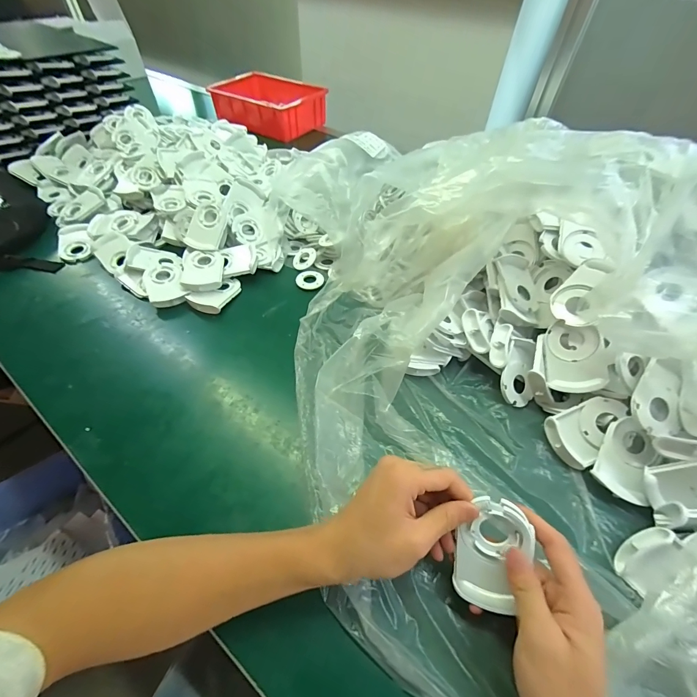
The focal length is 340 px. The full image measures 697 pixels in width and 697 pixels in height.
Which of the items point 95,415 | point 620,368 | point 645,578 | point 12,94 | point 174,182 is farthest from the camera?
point 12,94

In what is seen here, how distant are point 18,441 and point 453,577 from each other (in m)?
1.519

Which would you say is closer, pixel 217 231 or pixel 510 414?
pixel 510 414

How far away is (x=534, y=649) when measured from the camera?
223mm

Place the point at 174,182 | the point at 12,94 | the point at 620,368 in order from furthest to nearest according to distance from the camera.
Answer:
1. the point at 12,94
2. the point at 174,182
3. the point at 620,368

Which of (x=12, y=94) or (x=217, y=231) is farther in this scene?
(x=12, y=94)

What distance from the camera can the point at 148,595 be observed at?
0.793ft

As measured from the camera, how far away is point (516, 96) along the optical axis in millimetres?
1037

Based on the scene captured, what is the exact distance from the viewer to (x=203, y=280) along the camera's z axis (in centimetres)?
51.8

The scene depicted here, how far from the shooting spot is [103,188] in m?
0.693

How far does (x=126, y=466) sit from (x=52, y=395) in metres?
0.153

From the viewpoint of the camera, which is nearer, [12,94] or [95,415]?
[95,415]

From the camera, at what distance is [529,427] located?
398 millimetres

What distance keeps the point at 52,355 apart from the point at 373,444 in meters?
0.444

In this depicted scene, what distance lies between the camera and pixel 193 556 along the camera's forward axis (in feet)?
0.843

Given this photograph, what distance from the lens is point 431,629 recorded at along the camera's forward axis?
27.6cm

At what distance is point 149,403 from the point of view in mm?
408

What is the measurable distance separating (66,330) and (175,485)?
1.018 ft

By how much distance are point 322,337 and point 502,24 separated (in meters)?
1.613

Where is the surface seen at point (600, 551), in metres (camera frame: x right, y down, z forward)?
(0.235, 0.189, 0.317)

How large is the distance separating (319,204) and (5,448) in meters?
1.393

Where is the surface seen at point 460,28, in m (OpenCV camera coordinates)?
(0.446, -1.272, 1.351)

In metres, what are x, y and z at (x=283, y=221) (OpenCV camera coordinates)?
(-0.114, -0.224, 0.599)
